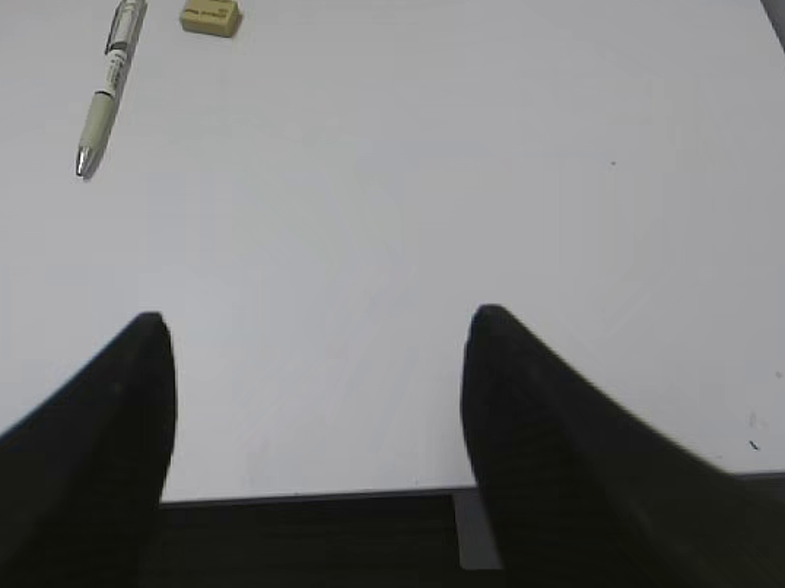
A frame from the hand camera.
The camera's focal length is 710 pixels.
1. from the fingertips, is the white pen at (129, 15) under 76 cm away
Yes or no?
yes
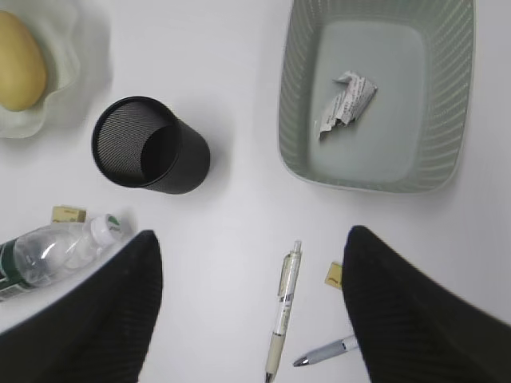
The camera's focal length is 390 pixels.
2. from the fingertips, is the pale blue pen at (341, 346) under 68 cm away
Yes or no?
yes
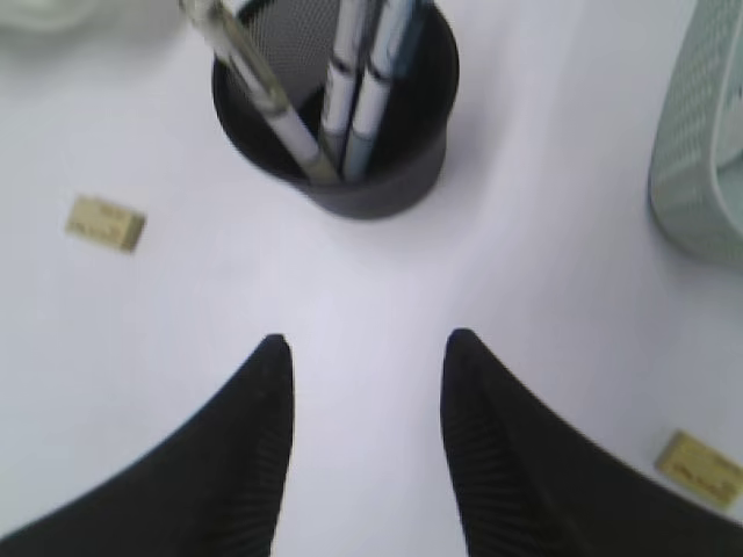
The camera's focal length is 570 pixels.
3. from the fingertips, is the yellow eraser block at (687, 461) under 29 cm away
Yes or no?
yes
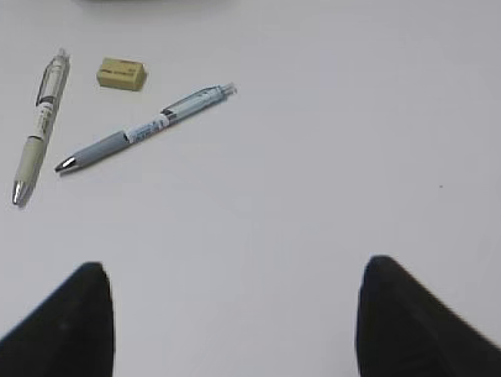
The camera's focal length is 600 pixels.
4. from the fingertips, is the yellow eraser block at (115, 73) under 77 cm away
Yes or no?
yes
